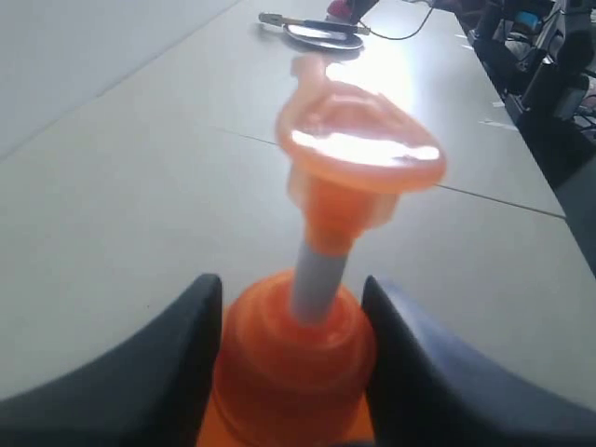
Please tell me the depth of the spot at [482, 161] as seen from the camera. 28.3 inches
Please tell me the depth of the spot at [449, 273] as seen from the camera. 19.4 inches
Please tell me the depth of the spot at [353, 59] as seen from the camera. 39.7 inches
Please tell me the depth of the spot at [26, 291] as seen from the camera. 15.1 inches
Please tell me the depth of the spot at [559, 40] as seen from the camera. 32.4 inches
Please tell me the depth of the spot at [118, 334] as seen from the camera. 14.4 inches
